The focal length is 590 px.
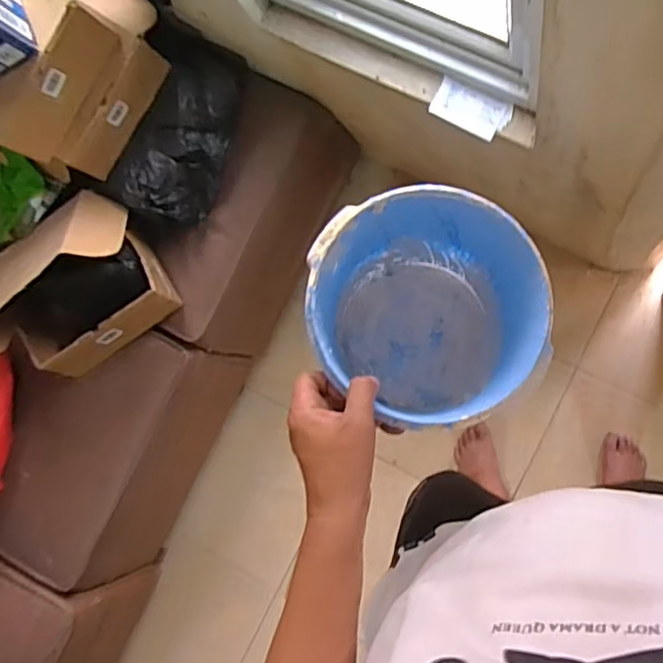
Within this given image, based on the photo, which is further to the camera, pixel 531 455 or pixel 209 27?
pixel 531 455

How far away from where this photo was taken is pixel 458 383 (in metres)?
0.680

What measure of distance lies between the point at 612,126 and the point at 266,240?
0.798 metres

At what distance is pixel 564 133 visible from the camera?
74.1cm

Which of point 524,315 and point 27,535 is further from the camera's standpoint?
point 27,535

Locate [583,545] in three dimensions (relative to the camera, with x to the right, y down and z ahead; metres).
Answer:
(0.167, 0.140, 0.358)

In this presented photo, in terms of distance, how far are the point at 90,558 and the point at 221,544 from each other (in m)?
0.497

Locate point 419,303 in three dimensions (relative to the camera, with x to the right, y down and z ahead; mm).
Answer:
(113, -34, 693)

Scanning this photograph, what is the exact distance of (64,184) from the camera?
124.5 centimetres

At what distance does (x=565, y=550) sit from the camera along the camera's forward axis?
0.361 metres

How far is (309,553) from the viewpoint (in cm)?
45.0

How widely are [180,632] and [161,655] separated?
3.02 inches

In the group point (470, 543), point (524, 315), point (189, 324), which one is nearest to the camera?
point (470, 543)

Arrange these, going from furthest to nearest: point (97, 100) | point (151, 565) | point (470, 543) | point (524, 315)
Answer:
point (151, 565) → point (97, 100) → point (524, 315) → point (470, 543)

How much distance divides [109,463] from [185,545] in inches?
18.62

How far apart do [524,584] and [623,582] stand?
0.195 feet

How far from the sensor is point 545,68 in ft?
2.058

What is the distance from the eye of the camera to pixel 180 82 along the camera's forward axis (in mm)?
1167

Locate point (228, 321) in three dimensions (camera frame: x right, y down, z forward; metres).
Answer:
(-0.204, -0.021, 1.342)

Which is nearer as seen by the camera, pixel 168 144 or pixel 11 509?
pixel 168 144

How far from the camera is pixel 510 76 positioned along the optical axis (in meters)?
0.836

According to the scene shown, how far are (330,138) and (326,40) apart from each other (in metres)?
0.349

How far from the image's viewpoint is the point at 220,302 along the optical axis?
1.266 metres
